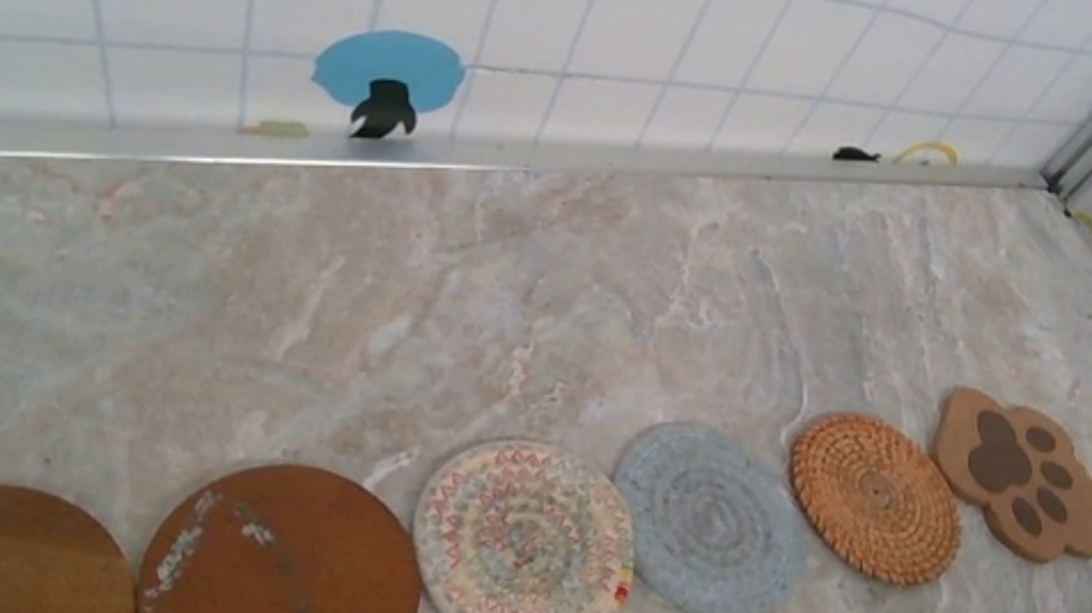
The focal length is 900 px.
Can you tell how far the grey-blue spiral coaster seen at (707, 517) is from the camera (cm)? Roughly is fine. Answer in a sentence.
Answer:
The camera is separated from the grey-blue spiral coaster seen at (707, 517) by 46 cm.
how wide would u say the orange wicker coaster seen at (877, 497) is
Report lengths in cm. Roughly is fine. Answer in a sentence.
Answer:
For the orange wicker coaster seen at (877, 497), the width is 11 cm.
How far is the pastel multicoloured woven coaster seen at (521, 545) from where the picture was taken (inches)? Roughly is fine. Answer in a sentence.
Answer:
The camera is separated from the pastel multicoloured woven coaster seen at (521, 545) by 16 in.
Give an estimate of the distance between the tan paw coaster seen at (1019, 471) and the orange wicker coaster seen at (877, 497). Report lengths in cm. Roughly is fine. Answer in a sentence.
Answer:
The direct distance between the tan paw coaster seen at (1019, 471) and the orange wicker coaster seen at (877, 497) works out to 12 cm.
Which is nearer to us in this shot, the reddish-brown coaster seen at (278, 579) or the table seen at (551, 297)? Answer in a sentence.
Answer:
Of the reddish-brown coaster seen at (278, 579) and the table seen at (551, 297), the lower depth value goes to the reddish-brown coaster.
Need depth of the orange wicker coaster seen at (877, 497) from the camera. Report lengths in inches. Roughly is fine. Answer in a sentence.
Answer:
Along the camera's viewing axis, the orange wicker coaster seen at (877, 497) is 20 in out.
